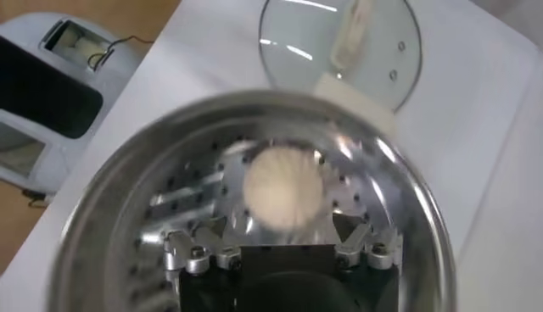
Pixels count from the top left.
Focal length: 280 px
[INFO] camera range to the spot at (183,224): 28 centimeters.
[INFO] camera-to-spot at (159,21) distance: 114 centimeters.
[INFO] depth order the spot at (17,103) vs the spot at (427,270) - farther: The spot at (17,103).
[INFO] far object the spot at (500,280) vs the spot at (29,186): The spot at (29,186).
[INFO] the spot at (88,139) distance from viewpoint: 88 centimeters.
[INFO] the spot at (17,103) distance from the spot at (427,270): 98 centimeters.
